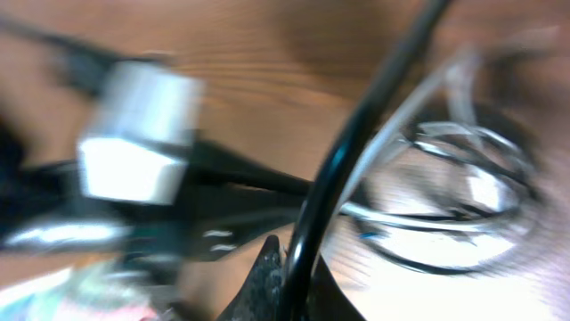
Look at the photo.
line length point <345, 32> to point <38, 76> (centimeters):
85.6
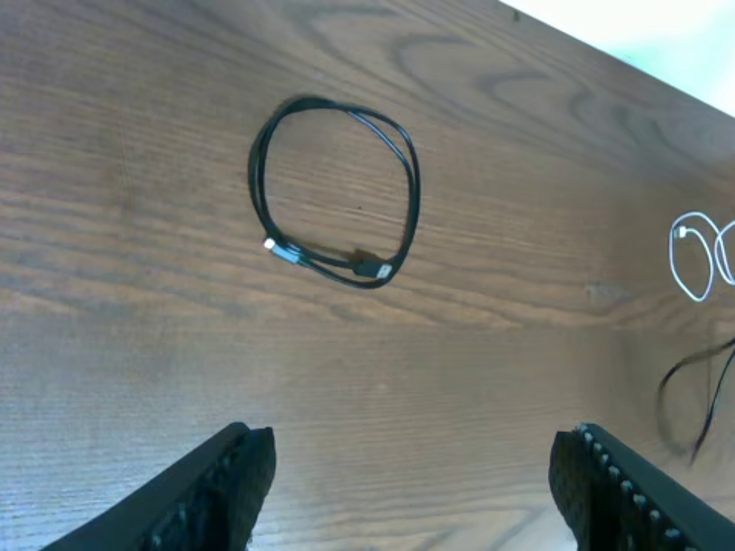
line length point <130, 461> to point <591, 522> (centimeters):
31.9
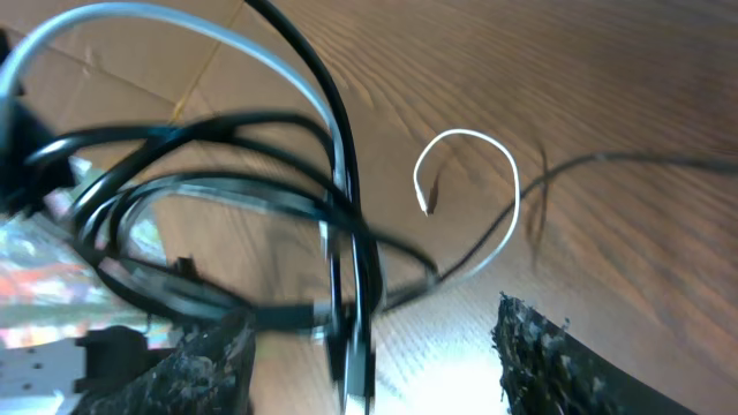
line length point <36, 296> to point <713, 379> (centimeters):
127.6
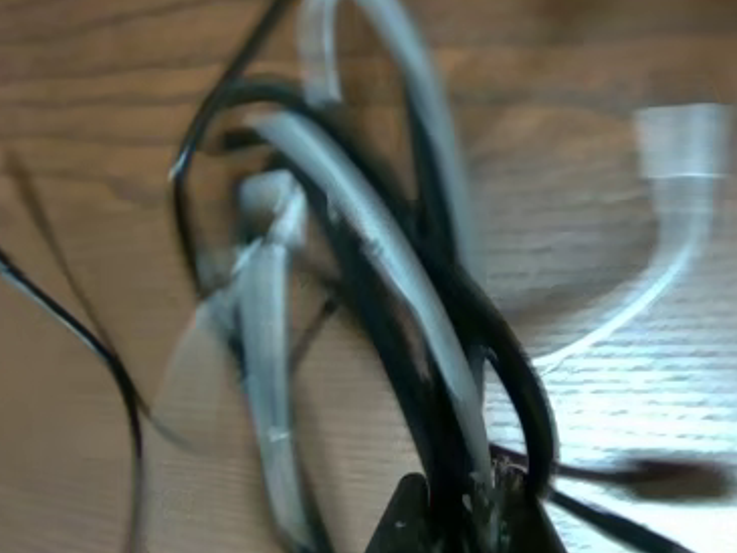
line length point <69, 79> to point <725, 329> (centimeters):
23.2
